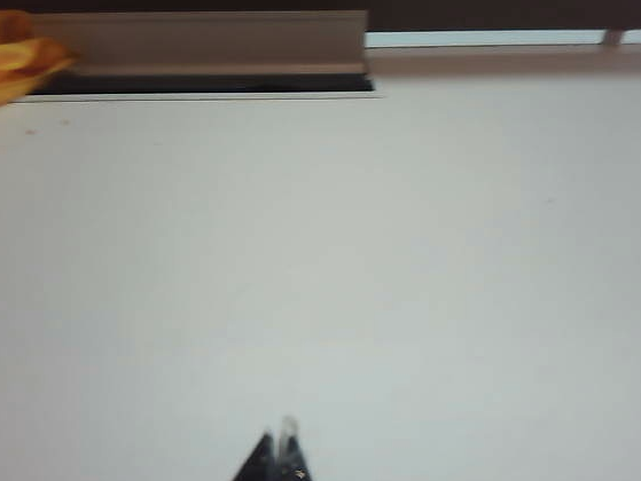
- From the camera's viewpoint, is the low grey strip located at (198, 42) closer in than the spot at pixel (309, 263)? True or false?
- false
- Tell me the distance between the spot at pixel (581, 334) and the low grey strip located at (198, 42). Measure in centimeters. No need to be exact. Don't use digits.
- fifty-one centimetres
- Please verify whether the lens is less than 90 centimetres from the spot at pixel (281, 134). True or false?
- true
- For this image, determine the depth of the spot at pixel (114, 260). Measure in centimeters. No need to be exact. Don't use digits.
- thirty-two centimetres
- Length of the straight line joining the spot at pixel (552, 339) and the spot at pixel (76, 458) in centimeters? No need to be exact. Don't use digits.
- twenty-three centimetres
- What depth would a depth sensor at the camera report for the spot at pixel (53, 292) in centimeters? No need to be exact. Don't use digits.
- thirty centimetres
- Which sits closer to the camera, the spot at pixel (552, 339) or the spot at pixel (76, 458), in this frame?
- the spot at pixel (76, 458)
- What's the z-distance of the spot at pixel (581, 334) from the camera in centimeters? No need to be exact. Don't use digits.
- twenty-seven centimetres
